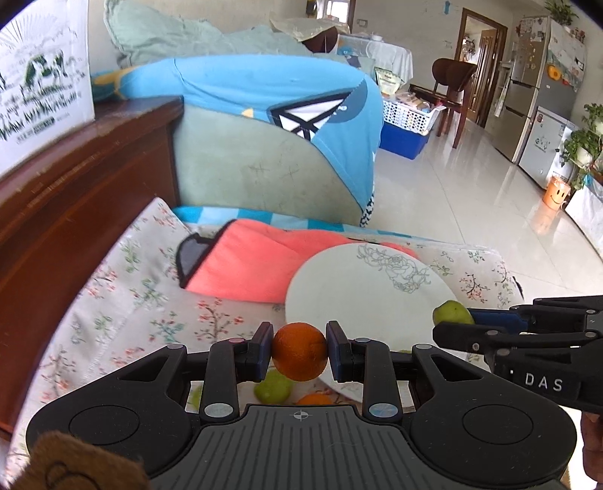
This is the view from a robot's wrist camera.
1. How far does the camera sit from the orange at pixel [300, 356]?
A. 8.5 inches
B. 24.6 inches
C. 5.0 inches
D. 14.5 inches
C
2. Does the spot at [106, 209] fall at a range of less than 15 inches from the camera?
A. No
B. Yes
B
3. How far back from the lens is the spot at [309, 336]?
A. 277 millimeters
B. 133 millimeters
B
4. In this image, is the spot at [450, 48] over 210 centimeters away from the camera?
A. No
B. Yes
B
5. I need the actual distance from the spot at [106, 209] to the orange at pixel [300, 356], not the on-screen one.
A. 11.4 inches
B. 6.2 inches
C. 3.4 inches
A
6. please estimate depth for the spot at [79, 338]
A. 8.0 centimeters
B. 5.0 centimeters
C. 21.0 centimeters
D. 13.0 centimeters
C
